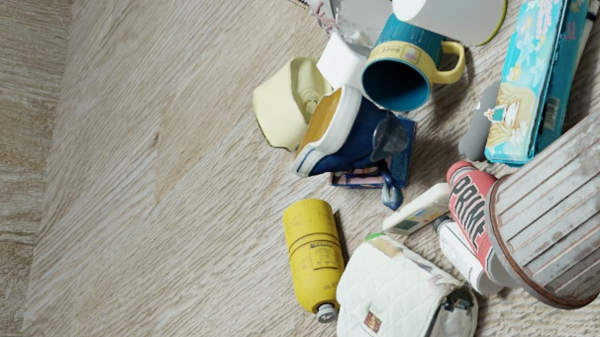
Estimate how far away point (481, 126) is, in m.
0.966
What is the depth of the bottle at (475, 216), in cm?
91.9
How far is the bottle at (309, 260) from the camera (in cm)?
118.7
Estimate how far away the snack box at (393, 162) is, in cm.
118.2
